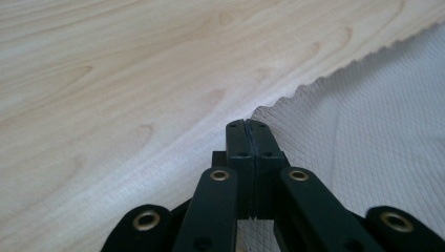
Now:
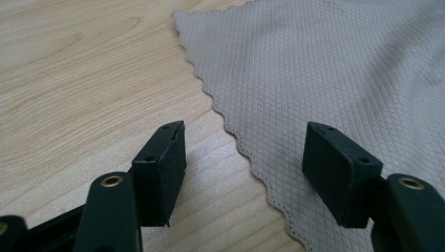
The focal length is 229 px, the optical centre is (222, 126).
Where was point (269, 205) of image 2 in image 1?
out of view
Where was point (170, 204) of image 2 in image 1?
on the gripper
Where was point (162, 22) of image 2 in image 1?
[179, 133]
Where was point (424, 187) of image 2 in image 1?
on the gripper
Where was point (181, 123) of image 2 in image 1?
on the gripper
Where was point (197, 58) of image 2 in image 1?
hidden
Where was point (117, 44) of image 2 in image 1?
[128, 173]
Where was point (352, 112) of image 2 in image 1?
out of view
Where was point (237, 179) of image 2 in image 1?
out of view
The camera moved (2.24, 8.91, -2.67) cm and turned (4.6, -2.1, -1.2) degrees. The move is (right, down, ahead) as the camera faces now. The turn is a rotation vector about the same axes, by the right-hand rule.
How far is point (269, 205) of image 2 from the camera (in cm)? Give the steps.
Same point in image 1: out of view, so can't triangulate
Depth ≈ 9.9 cm
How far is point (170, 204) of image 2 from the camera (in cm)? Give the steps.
Same point in image 1: it moves with the camera, so can't triangulate
Depth ≈ 7.4 cm
